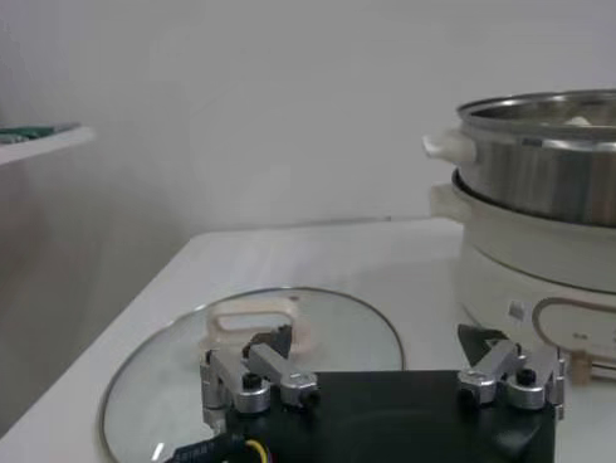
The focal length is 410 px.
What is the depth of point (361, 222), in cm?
75.5
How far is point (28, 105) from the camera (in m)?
0.680
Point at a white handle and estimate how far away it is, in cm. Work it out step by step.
Pixel: (449, 146)
Opposite edges: (424, 147), (475, 147)
Apparent size = 475 − 424 = 51 px
True size ≈ 4.7 cm
Depth = focal length × true size ÷ apparent size = 410 × 4.7 ÷ 51 = 37.8 cm
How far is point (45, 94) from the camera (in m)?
0.674
